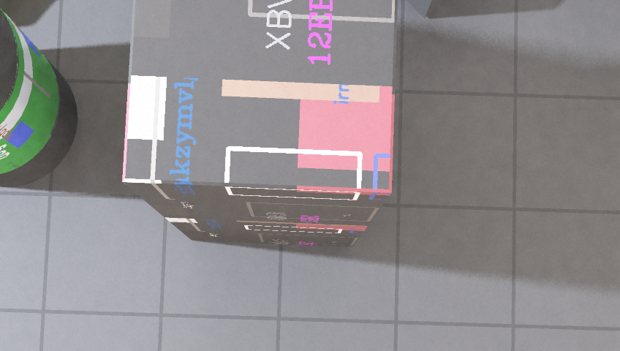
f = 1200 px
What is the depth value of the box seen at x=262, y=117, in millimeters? Around 312 millimeters
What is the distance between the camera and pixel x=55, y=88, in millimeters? Around 477 millimeters
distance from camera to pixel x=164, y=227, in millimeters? Around 520 millimeters
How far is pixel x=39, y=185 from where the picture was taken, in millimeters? Around 522 millimeters
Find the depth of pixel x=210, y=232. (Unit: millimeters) Around 472 millimeters
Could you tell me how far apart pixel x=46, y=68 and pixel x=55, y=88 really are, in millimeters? Around 13 millimeters
